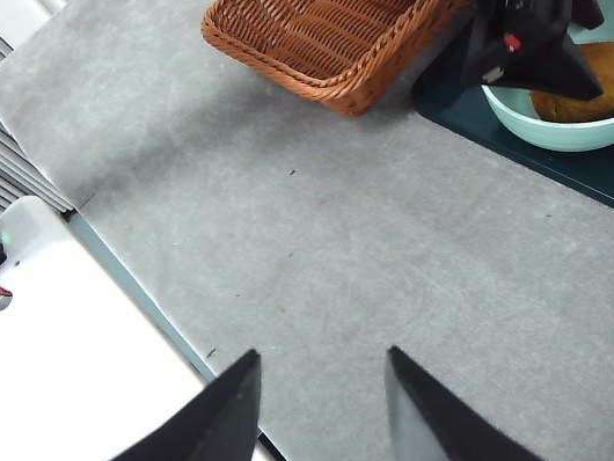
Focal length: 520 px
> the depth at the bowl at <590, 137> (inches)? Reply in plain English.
It's roughly 12 inches from the lens.
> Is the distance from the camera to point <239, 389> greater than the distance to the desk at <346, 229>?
no
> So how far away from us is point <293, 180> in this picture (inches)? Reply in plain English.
That's 17 inches.
